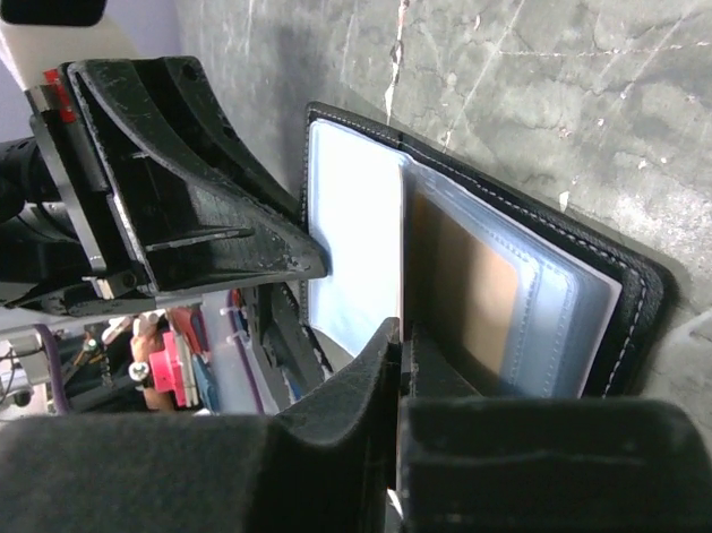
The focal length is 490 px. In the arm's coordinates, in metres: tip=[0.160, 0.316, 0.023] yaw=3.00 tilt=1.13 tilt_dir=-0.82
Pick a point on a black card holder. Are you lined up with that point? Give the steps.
Black card holder: pixel (649, 291)
Where the gripper would land if lowered straight down: (451, 320)
Offset right in the image ≈ 0.069 m
Offset up in the image ≈ 0.029 m
Image right, in the arm's axes = (cos(yaw), sin(yaw)) = (cos(3.00), sin(3.00)) = (-0.990, 0.141)
Image up, in the arm's axes = (-sin(yaw), cos(yaw)) = (-0.141, -0.990)
Move = offset right * image right + offset up * image up = 0.069 * (-0.990, 0.141) + 0.029 * (-0.141, -0.990) = (-0.072, -0.019) m
Goal = tip + move = (0.160, 0.316) + (-0.072, -0.019) = (0.088, 0.297) m
Distance to move = sqrt((-0.072)^2 + (-0.019)^2) = 0.074 m
Lined up (within 0.02 m)? 0.074 >= 0.02, so no
